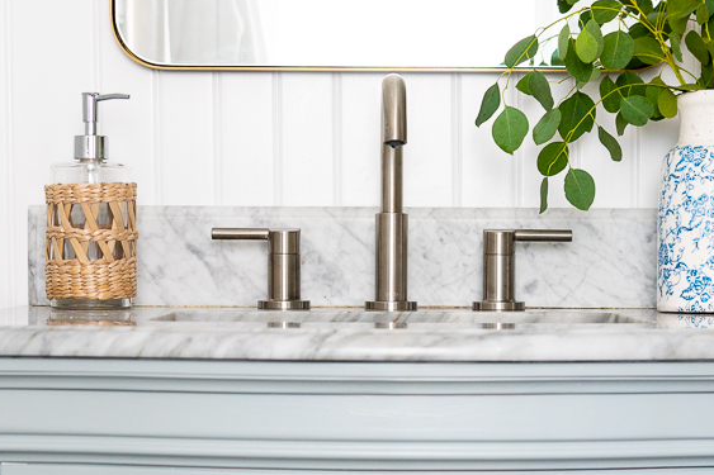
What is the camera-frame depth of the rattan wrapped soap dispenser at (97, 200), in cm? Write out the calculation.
Edge pixels: (91, 91), (91, 310)
Actual span parallel to the image plane ≈ 20.8 cm
Apparent span = 310 - 91 = 219 px
Focal length ≈ 1400 px
Depth = focal length × actual span / apparent span = 1400 × 20.8 / 219 = 133.0 cm
